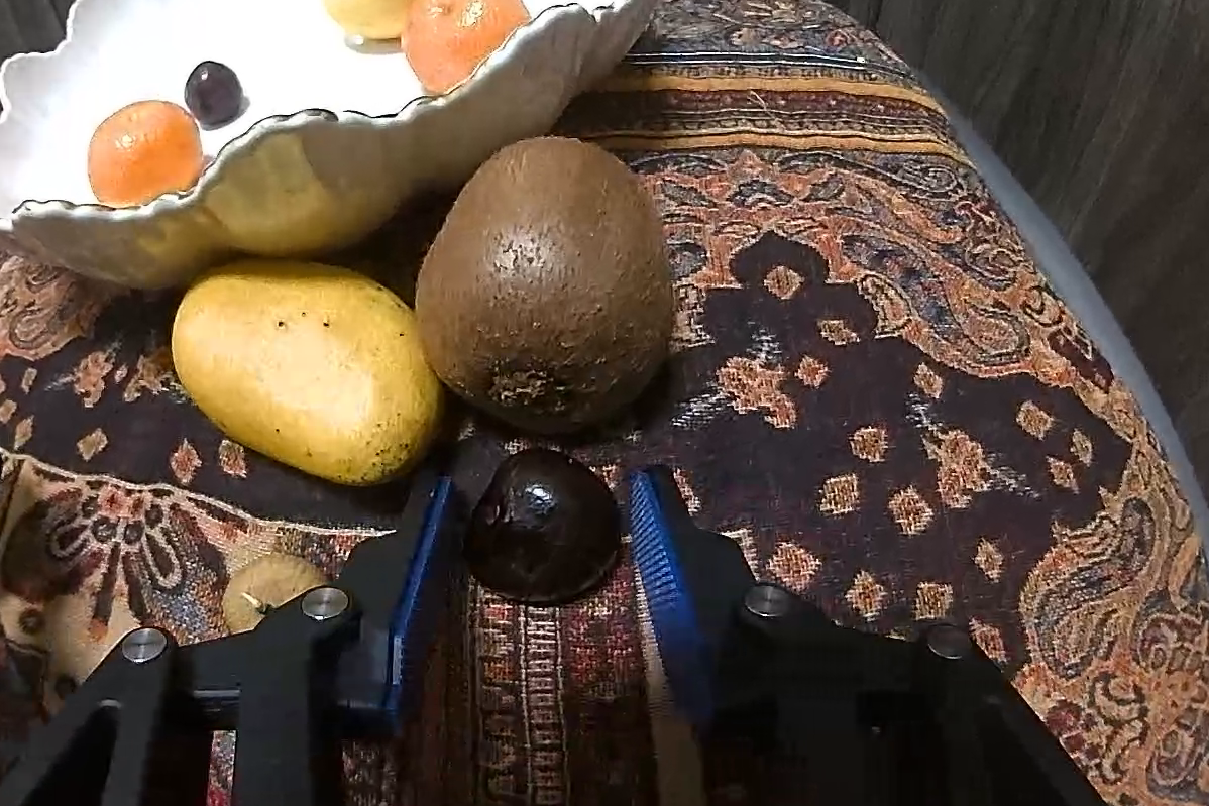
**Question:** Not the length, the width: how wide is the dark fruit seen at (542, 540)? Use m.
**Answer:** 0.028 m

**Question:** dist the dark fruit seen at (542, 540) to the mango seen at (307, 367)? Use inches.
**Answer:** 2.3 in

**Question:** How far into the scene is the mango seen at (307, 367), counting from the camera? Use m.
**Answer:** 0.120 m

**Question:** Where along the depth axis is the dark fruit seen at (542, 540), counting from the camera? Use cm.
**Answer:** 10.7 cm

